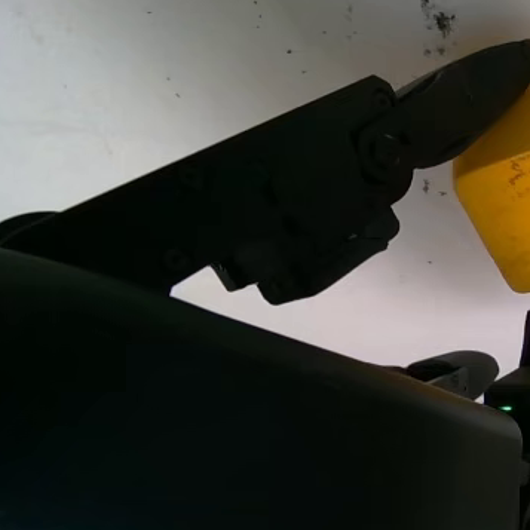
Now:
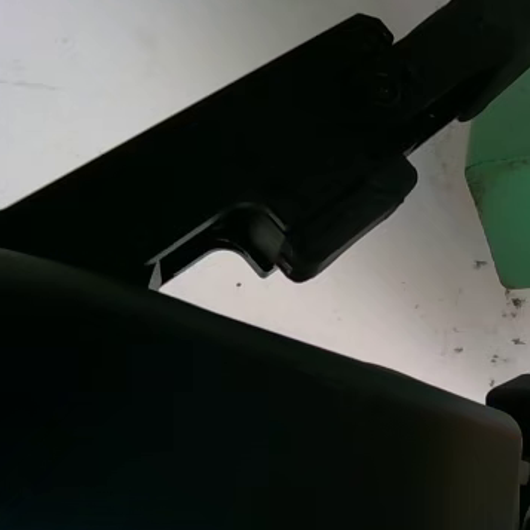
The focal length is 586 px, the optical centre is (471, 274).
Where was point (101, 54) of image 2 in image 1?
out of view
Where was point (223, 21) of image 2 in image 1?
out of view
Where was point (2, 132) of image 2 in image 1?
out of view
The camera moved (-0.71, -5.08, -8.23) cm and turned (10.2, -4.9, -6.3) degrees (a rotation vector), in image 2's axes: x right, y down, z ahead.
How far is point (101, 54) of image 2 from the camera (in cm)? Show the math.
Same point in image 1: out of view, so can't triangulate
Depth ≈ 17.9 cm
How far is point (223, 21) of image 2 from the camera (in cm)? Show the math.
Same point in image 1: out of view, so can't triangulate
Depth ≈ 16.7 cm
